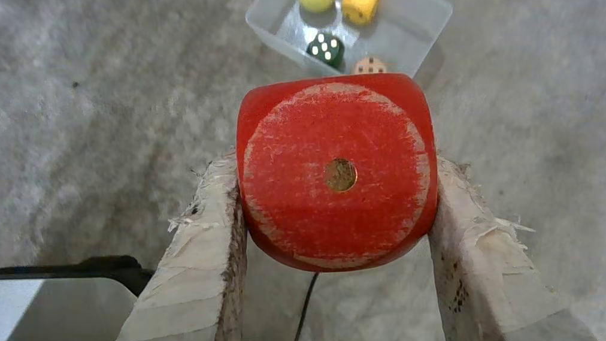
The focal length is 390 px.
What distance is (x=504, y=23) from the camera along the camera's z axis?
645 millimetres

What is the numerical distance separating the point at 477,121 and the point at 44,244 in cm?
75.2

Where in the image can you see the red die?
[336, 169]

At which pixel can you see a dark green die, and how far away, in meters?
(326, 48), 0.602 meters

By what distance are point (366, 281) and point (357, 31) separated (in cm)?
41.3

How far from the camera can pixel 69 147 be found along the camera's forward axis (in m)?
0.666

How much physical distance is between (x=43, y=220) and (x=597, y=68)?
3.137ft

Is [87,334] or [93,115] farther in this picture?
[93,115]

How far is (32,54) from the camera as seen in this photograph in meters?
0.697

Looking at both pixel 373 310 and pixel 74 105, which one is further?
pixel 74 105

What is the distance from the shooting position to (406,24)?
643 millimetres

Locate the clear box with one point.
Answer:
[427,14]

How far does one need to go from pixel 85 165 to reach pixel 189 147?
0.185m

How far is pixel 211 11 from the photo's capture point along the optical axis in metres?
0.684

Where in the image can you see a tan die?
(369,65)

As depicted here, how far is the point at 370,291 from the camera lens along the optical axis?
23.43 inches

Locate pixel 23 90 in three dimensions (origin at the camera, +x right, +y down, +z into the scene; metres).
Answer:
(-0.501, -0.143, 0.688)

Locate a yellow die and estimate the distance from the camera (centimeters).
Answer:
(360, 1), 60.9 centimeters

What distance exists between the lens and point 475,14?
0.651 meters

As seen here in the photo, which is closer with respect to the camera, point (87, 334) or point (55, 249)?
point (87, 334)

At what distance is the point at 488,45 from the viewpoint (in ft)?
2.102

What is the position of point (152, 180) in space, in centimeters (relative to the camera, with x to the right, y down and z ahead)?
(-25.5, 1.7, 64.7)
